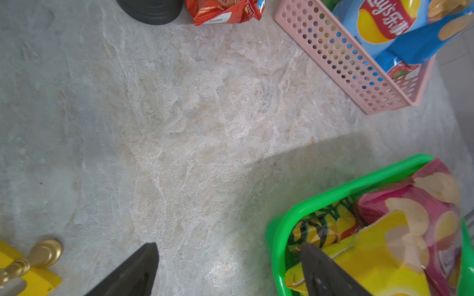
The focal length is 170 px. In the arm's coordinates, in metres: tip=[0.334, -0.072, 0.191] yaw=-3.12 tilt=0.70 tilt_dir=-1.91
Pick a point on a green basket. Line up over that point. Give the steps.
Green basket: at (280, 226)
Spot straight below the gripper: (199, 207)
Offset right in the image ≈ 0.089 m
Offset up in the image ≈ -0.015 m
Image right, in the arm's axes = (cos(yaw), sin(yaw)) = (cos(-3.12), sin(-3.12)) = (-1.000, -0.022)
Image up, in the arm's axes = (-sin(yaw), cos(yaw)) = (0.022, -1.000)
Move = offset right · image right + offset up · image up = 0.089 · (-1.000, -0.022) + (-0.015) · (0.022, -1.000) = (-0.089, 0.013) m
Goal = tip + move = (0.334, -0.072) + (-0.089, 0.013) = (0.245, -0.059) m
Length of the move = √((-0.089)² + 0.013²) = 0.090 m
Lined up to begin with (within 0.02 m)? 0.090 ≥ 0.02, so no
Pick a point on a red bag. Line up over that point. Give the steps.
Red bag: at (209, 11)
Spot straight below the gripper: (199, 207)
Offset right in the image ≈ 0.000 m
Offset up in the image ≈ 0.262 m
Image right, in the arm's axes = (cos(yaw), sin(yaw)) = (cos(-3.12), sin(-3.12)) = (-1.000, -0.022)
Image up, in the arm's axes = (-sin(yaw), cos(yaw)) = (0.022, -1.000)
Move = offset right · image right + offset up · image up = 0.000 · (-1.000, -0.022) + 0.262 · (0.022, -1.000) = (0.006, -0.262) m
Goal = tip + move = (0.334, -0.072) + (0.006, -0.262) = (0.340, -0.334) m
Length of the move = √(0.006² + (-0.262)²) = 0.262 m
Lined up to begin with (within 0.02 m)? 0.262 ≥ 0.02, so no
